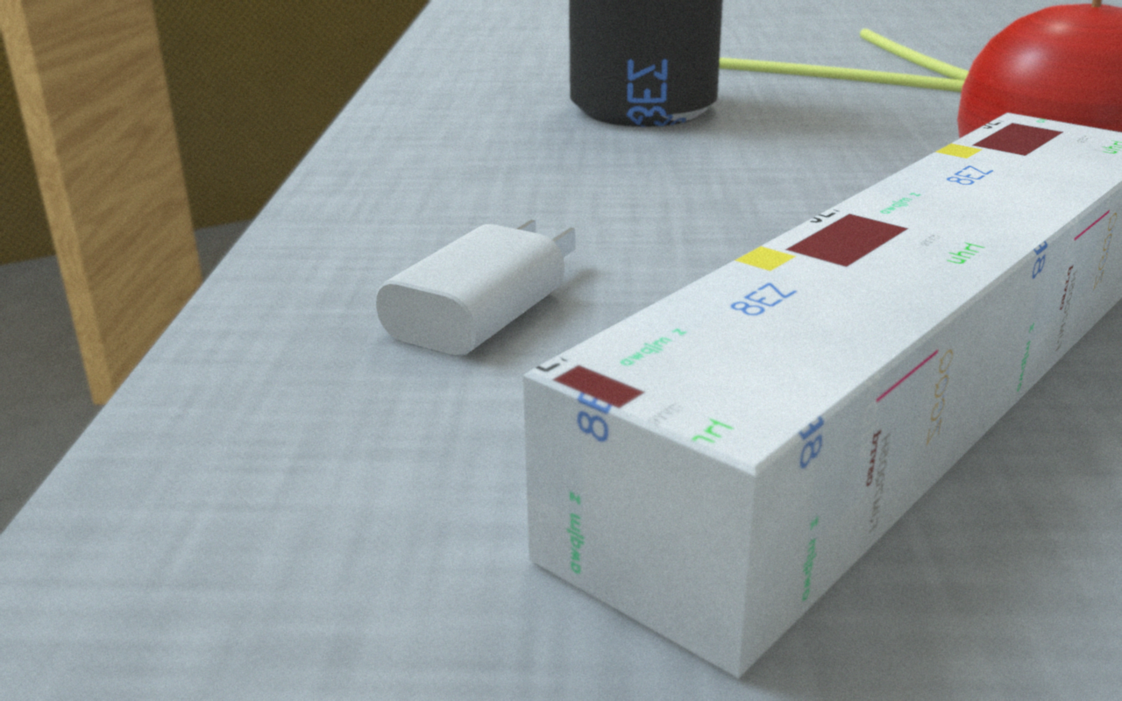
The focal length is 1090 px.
camera-nearest of the plug at column 472, row 286 and the box at column 817, row 385: the box
the spot at pixel column 834, row 230 observed depth: 0.22 meters
depth of the spot at pixel column 421, row 278: 0.26 meters
range the spot at pixel column 545, row 219 to the plug at column 472, row 286: 0.09 meters
farther target (the spot at pixel column 545, row 219, the spot at pixel column 1068, row 235): the spot at pixel column 545, row 219
distance from the box at column 817, row 385 to the spot at pixel column 1068, row 235: 0.09 meters
distance camera to the spot at pixel column 743, row 653: 0.16 meters
distance from camera to the spot at pixel column 383, row 605: 0.18 meters
